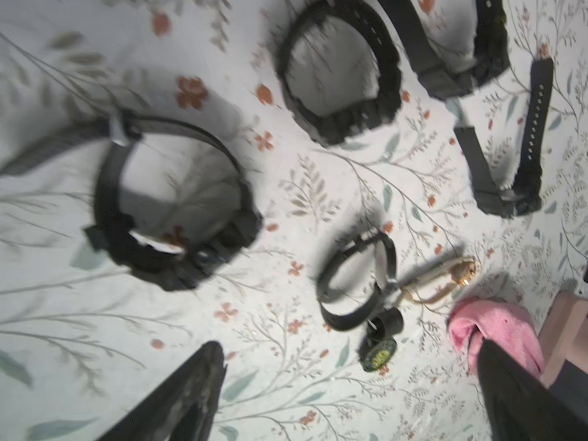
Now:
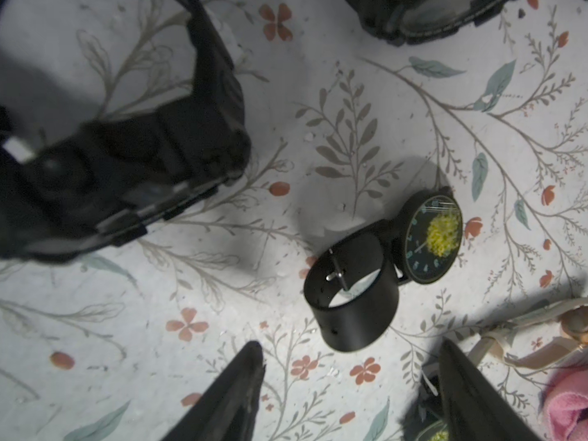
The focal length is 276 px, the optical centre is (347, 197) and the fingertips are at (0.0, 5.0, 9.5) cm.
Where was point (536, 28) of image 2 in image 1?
[409, 112]
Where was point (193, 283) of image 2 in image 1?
[227, 288]
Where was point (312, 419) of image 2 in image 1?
[303, 357]
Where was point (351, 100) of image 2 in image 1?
[308, 172]
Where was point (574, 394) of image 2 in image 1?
[463, 318]
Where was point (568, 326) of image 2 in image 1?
[454, 275]
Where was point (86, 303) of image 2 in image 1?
[169, 309]
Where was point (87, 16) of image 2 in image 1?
[166, 160]
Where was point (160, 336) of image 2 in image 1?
[210, 321]
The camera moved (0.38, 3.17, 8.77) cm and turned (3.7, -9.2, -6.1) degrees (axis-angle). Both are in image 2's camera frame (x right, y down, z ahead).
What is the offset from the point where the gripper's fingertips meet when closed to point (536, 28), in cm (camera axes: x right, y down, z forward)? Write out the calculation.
Same point in image 1: (409, 112)
Lens distortion: small
With the camera's turn undone = (409, 112) rotated by (-3.7, 9.2, 6.1) degrees = (464, 137)
Shift in y = 137 - 28 = 109 px
Pixels from centre = 137 - 197 = -60 px
Depth = (focal length * move down - pixels from centre * move ahead) / shift = (276 * 3.17 - (-60) * 8.77) / 109 = (874.92 - (-526.2)) / 109 = 1401.12 / 109 = 12.9 cm
Right of the camera: about 8.9 cm
Down from the camera: about -7.5 cm
From the fingertips = (right, down, depth) - fingertips = (8.9, -7.5, 12.9) - (0.0, 5.0, 9.5) = (8.9, -12.5, 3.4) cm
Between the fingers? no
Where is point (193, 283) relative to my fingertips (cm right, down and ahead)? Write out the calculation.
Same point in image 1: (227, 288)
Lens distortion: small
With the camera's turn undone = (227, 288) rotated by (-3.7, 9.2, 6.1) degrees = (265, 292)
Shift in x = 265 - 193 = 72 px
Pixels from centre = 265 - 347 = -82 px
Depth = (focal length * move right - pixels from centre * move ahead) / shift = (276 * 0.38 - (-82) * 8.77) / 72 = (104.88 - (-719.14)) / 72 = 824.02 / 72 = 11.4 cm
Right of the camera: about -6.4 cm
Down from the camera: about 3.3 cm
From the fingertips = (right, down, depth) - fingertips = (-6.4, 3.3, 11.4) - (0.0, 5.0, 9.5) = (-6.4, -1.7, 1.9) cm
Between the fingers? no
